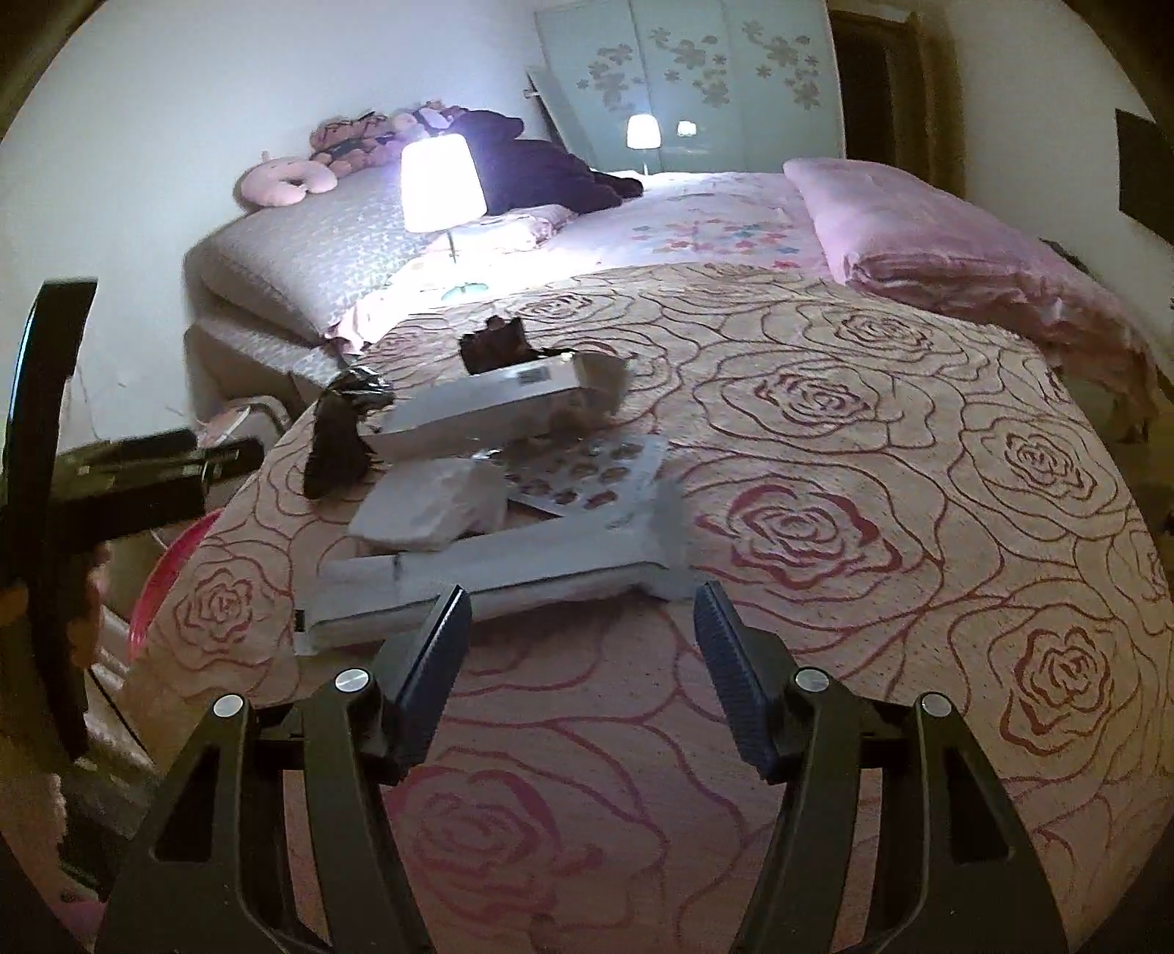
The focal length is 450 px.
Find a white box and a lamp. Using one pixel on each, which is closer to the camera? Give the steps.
White box: at (500, 412), depth ≈ 19.5 cm
Lamp: at (441, 184), depth ≈ 67.6 cm
Compare the depths: 19.5 < 67.6
Answer: white box
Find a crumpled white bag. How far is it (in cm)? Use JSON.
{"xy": [434, 507], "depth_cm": 17.0}
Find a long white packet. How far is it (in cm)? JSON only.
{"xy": [500, 573], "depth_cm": 14.7}
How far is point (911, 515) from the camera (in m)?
0.156
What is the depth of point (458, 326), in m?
0.354
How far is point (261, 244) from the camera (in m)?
0.803
